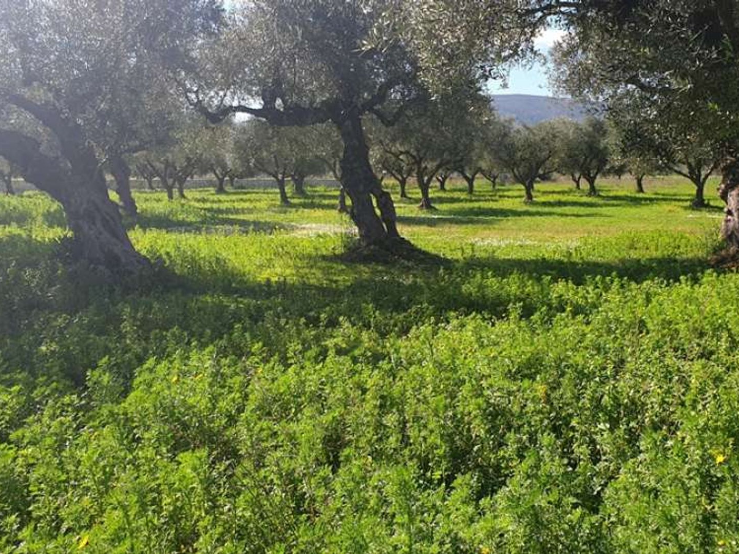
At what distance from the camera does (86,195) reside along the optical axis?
53.0 ft

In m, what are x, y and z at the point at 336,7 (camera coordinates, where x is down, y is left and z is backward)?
(-7.82, 0.94, -16.90)

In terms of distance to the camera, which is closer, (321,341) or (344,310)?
(321,341)

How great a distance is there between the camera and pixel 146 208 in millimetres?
40237

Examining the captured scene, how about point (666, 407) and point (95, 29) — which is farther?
point (95, 29)

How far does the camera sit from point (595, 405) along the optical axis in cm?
608

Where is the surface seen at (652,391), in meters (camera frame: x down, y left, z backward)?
(1.23, -3.05, -6.12)

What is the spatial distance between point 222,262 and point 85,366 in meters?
8.61

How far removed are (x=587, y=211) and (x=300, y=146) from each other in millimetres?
21270

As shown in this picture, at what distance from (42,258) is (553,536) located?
15.8 meters

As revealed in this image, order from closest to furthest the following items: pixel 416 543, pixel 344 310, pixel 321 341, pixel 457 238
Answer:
pixel 416 543 < pixel 321 341 < pixel 344 310 < pixel 457 238

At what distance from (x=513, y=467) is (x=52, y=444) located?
4430 mm

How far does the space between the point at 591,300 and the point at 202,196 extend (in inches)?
2441

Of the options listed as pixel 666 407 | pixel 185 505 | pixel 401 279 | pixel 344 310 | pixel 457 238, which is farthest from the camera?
pixel 457 238

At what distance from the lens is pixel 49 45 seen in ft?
53.3

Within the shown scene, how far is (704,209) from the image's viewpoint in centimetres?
4182

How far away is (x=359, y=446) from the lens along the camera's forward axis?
19.3 feet

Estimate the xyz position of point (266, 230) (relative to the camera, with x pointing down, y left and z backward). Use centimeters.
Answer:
(-233, 517, -2942)

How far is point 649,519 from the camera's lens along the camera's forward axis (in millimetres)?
3870

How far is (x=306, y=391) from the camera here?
686cm

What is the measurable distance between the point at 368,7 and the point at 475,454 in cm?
1403

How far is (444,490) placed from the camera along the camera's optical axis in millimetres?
4690

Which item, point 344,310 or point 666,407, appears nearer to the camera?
point 666,407
